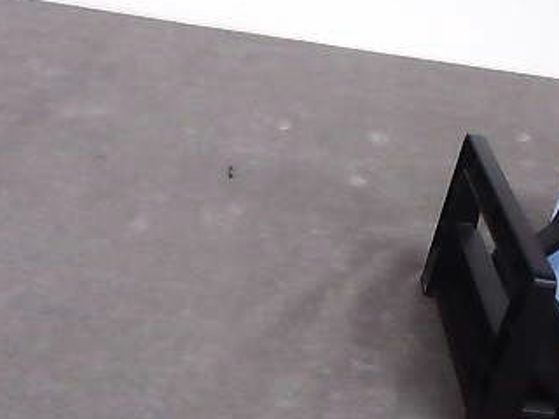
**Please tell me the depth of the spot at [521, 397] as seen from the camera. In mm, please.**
About 278 mm.

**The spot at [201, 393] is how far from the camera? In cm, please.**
About 29.9 cm.

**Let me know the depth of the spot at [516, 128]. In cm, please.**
About 59.9 cm.

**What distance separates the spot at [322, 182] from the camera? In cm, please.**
About 47.6 cm.

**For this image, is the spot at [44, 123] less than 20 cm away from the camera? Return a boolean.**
False

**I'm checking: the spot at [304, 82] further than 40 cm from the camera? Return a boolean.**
True

